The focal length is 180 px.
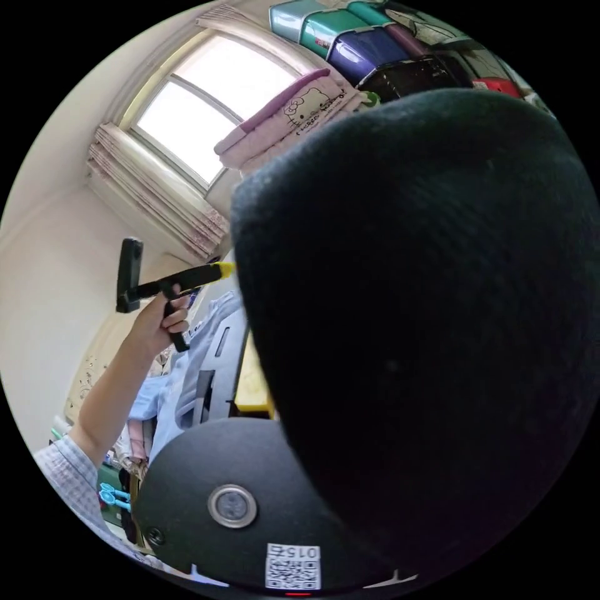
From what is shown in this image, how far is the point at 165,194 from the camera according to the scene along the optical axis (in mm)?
1458

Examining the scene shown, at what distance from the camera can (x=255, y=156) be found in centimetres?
88.7

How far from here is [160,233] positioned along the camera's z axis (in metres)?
1.870

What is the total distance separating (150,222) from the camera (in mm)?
1682

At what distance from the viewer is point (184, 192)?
58.86 inches

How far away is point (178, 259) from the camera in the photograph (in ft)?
7.336

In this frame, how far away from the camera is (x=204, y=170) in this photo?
1726mm
